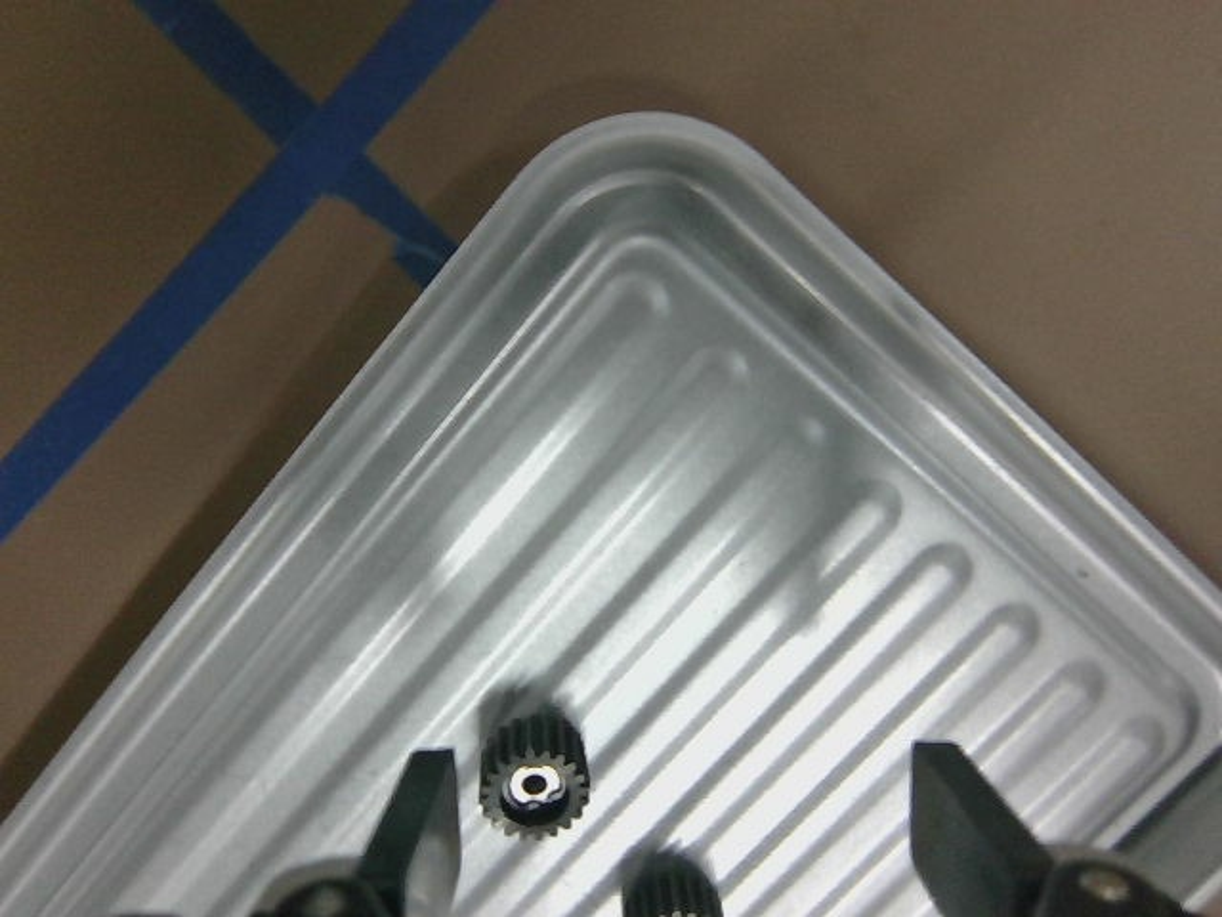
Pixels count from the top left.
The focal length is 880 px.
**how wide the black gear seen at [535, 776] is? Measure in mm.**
21 millimeters

